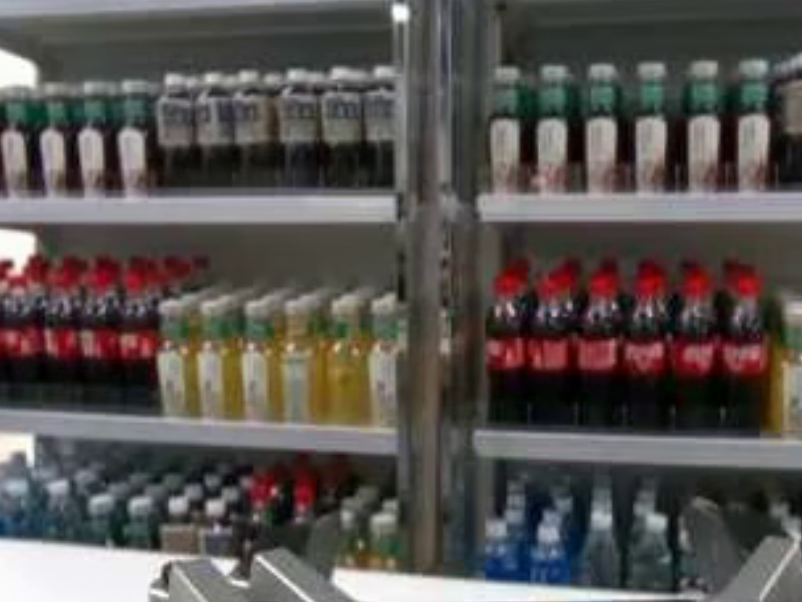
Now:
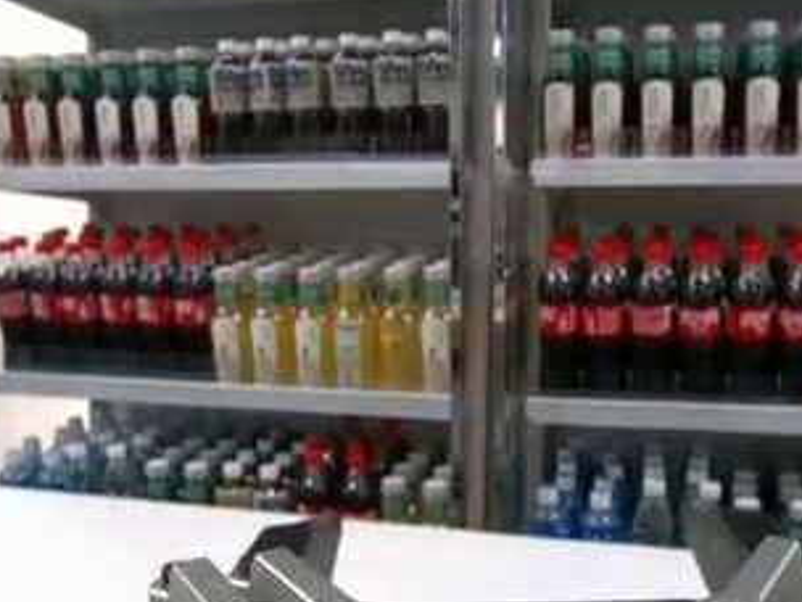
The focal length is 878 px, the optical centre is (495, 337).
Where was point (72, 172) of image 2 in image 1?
[16, 205]
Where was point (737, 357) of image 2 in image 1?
[681, 391]
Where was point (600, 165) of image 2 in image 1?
[545, 200]
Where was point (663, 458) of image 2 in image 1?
[611, 491]
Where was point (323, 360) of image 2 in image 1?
[270, 394]
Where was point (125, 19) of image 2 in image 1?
[73, 52]
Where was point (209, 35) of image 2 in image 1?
[157, 69]
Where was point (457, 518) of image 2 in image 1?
[406, 554]
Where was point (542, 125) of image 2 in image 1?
[488, 161]
